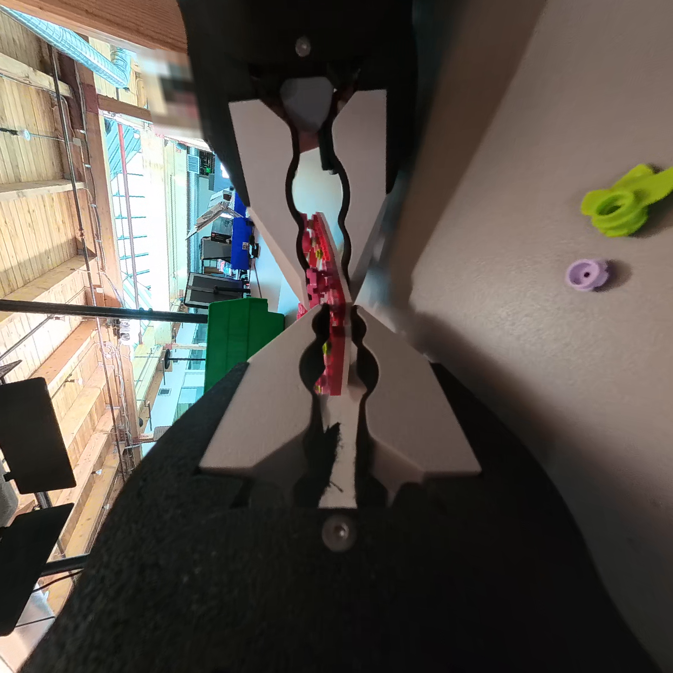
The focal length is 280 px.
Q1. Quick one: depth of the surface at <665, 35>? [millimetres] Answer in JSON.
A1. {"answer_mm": 59}

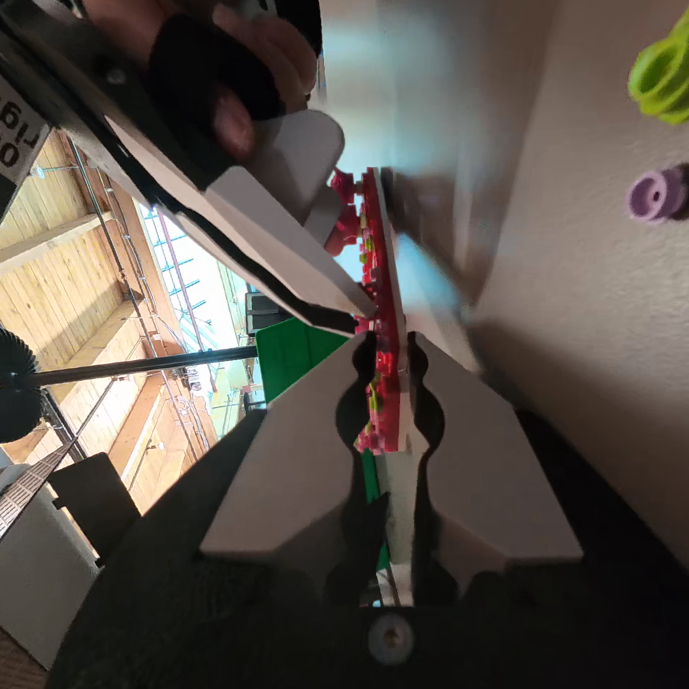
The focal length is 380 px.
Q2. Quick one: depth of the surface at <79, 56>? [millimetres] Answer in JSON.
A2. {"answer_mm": 123}

